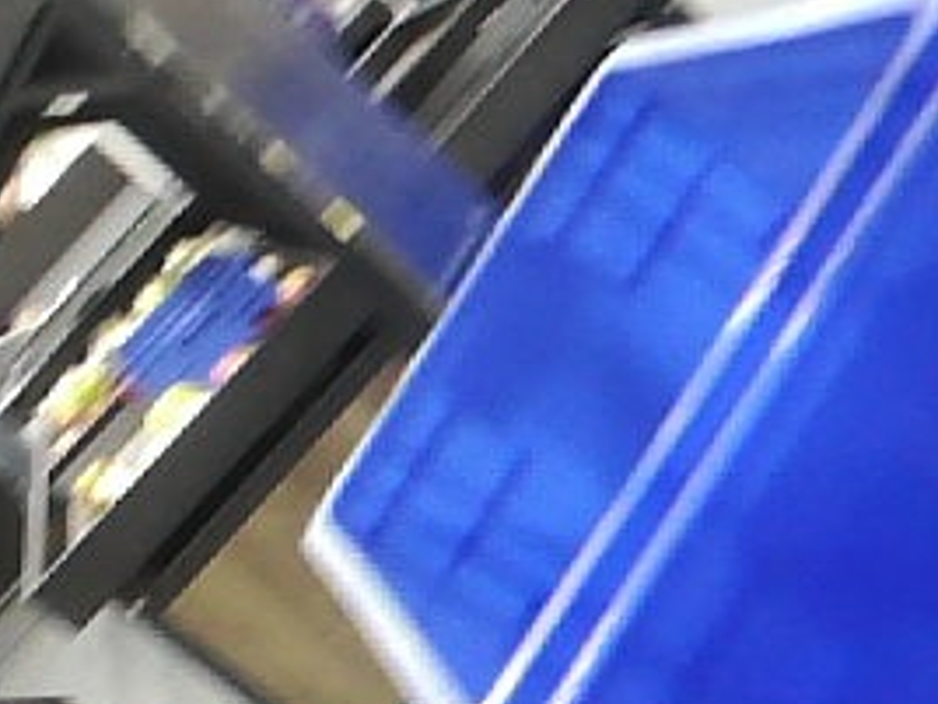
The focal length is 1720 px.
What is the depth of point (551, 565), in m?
1.028
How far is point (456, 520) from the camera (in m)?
1.005
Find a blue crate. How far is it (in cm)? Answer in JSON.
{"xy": [719, 155], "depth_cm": 98.3}
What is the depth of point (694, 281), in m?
1.009
